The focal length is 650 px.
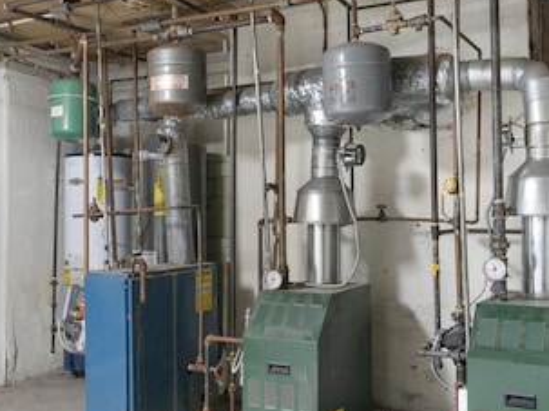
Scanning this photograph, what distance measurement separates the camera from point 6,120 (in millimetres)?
4459

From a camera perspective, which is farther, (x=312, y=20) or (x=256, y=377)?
(x=312, y=20)

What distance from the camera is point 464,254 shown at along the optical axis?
2.72m

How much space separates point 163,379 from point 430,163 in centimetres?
174

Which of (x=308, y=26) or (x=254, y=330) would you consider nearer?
(x=254, y=330)

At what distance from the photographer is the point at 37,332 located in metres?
4.65

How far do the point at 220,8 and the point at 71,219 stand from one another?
5.91ft

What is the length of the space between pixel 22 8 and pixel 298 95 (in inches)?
71.5

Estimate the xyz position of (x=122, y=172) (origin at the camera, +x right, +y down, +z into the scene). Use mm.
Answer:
(-1088, -232, 4621)

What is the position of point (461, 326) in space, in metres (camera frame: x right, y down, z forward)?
(0.78, 0.51, 2.71)

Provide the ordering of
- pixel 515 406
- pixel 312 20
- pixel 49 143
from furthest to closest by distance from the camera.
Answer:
pixel 49 143 → pixel 312 20 → pixel 515 406

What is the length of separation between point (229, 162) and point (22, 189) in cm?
147

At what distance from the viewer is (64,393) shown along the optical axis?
13.9ft

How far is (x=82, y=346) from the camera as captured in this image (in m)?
4.12

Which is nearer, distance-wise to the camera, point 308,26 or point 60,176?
point 308,26

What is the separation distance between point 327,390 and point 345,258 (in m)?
1.05

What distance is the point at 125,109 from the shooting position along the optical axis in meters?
4.29

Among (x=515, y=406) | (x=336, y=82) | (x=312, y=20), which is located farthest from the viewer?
(x=312, y=20)

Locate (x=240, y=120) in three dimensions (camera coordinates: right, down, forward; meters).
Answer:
(-0.22, -0.54, 4.11)

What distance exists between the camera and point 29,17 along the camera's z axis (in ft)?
13.3

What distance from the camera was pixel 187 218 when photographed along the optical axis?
379 cm

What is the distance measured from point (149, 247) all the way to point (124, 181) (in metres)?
0.50

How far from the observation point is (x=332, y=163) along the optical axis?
3324 mm
